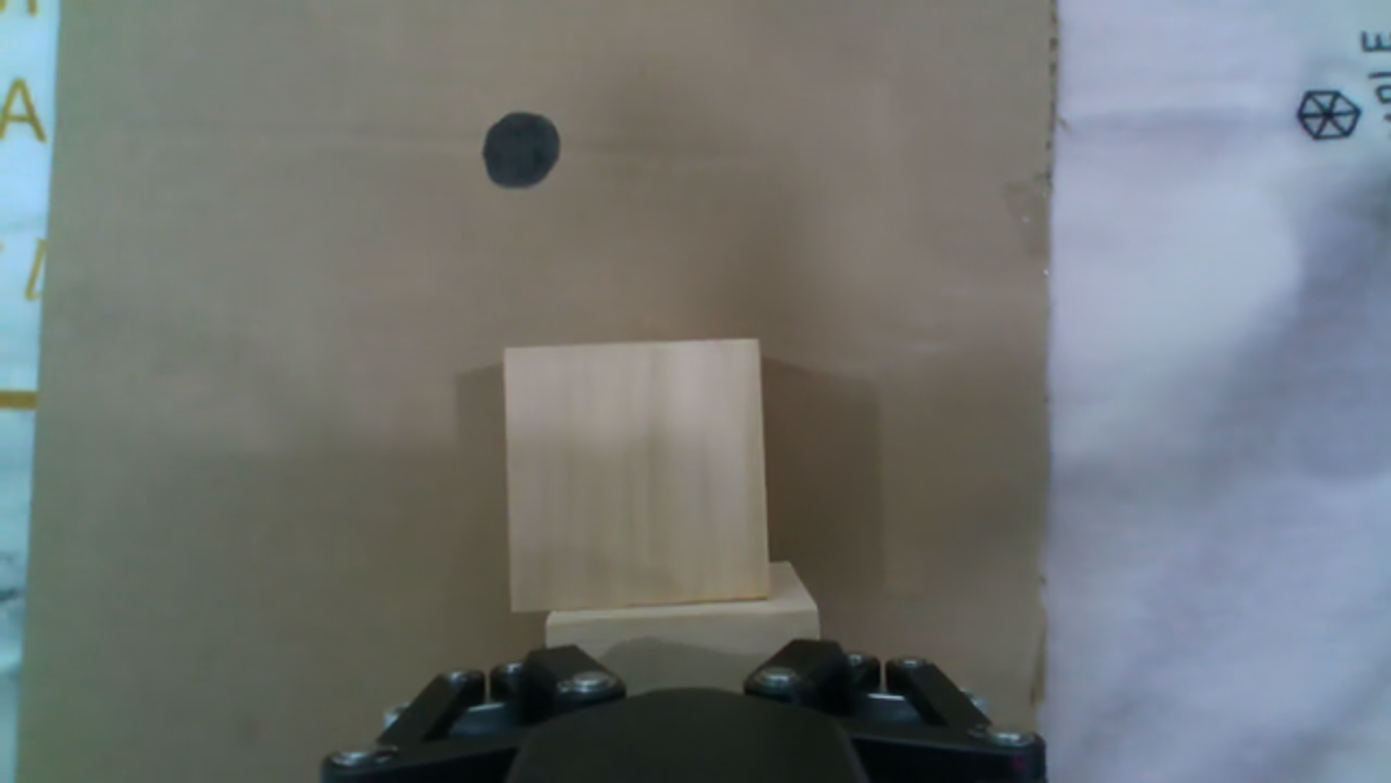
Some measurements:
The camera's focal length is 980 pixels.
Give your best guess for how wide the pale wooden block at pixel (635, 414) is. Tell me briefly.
The pale wooden block at pixel (635, 414): about 50 millimetres.

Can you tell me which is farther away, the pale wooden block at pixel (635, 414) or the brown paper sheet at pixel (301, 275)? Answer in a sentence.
The brown paper sheet is deeper.

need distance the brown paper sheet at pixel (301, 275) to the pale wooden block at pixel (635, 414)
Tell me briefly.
Roughly 141 millimetres.

